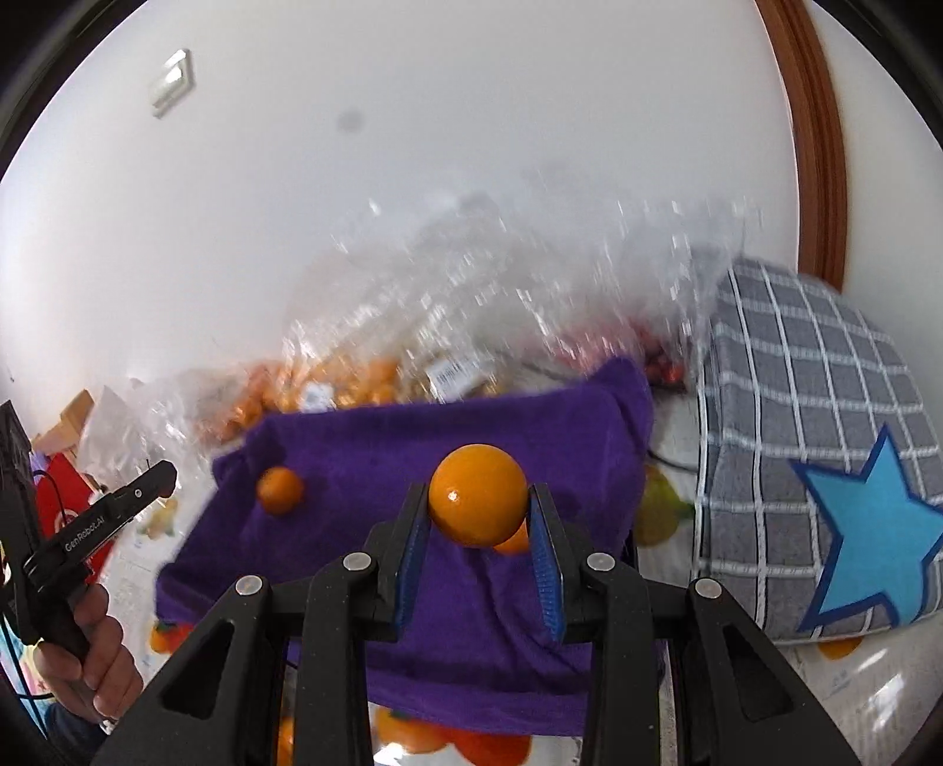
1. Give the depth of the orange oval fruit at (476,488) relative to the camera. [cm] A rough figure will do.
Around 11cm.
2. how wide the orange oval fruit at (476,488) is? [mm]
My estimate is 30mm.
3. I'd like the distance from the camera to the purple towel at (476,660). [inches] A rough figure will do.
I'd estimate 6in.
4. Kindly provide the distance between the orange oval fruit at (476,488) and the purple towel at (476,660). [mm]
Best guess: 117mm.
